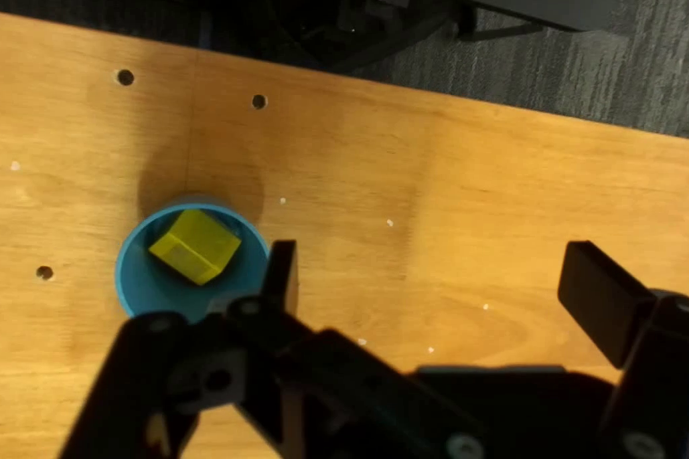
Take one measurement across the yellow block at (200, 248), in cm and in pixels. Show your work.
Real size: about 4.2 cm
Opposite edges: (169, 226), (226, 266)
Apparent size = sqrt((226 - 169)^2 + (266 - 226)^2) = 70 px
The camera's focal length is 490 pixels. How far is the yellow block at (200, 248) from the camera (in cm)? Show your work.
Depth = focal length * real size / apparent size = 490 * 4.2 / 70 = 29.4 cm
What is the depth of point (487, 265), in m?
0.402
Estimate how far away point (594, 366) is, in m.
0.461
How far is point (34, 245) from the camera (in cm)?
31.0
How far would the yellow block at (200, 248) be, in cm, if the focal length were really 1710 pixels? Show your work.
Depth = focal length * real size / apparent size = 1710 * 4.2 / 70 = 102.6 cm
